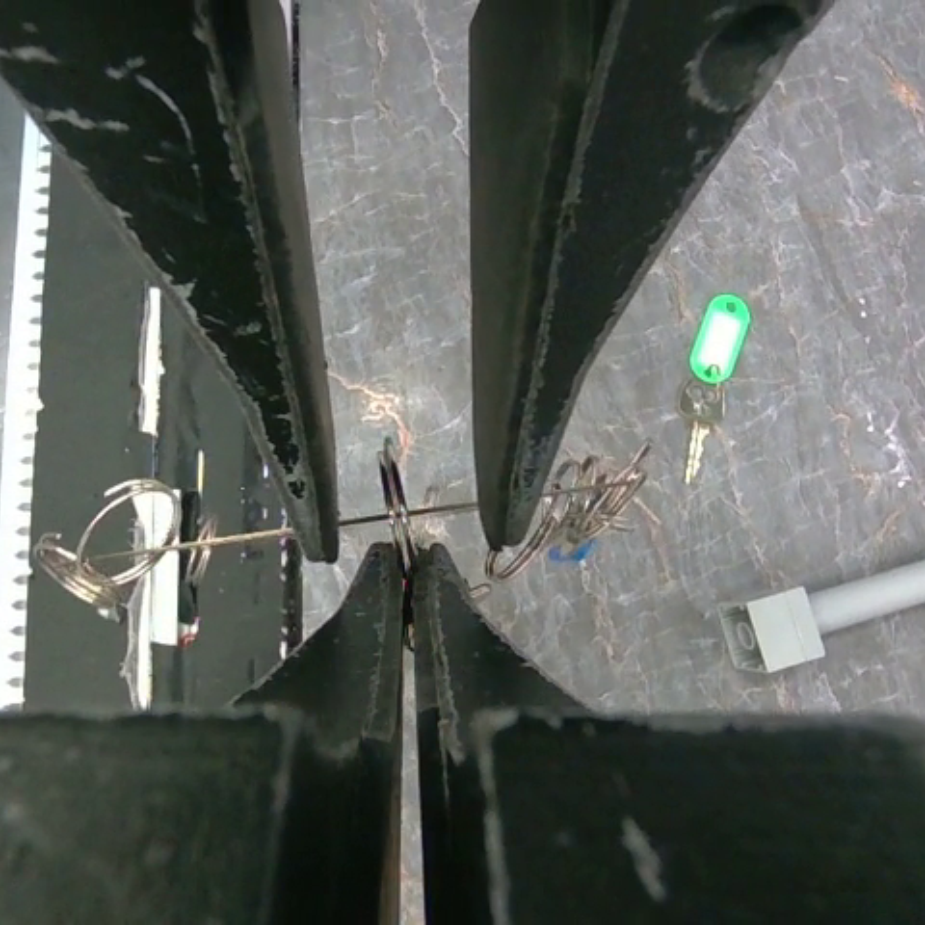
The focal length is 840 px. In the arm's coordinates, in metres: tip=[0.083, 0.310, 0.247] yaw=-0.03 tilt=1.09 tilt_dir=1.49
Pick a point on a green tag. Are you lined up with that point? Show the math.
Green tag: pixel (727, 318)
Spot straight below the gripper: (363, 605)
Error right in the image ≈ 0.179 m
Error up in the image ≈ 0.142 m
Image right, in the arm's axes = (cos(yaw), sin(yaw)) = (cos(-0.03), sin(-0.03)) = (1.000, -0.030)
Image up, in the arm's axes = (-sin(yaw), cos(yaw)) = (0.030, 1.000)
Move = error right × image right + error up × image up = 0.179 × (1.000, -0.030) + 0.142 × (0.030, 1.000) = (0.183, 0.137) m
Target = tip + move = (0.083, 0.310) + (0.183, 0.137) = (0.266, 0.447) m
Length of the move = √(0.183² + 0.137²) = 0.229 m
Lined up (within 0.02 m)? 0.229 ≥ 0.02, so no
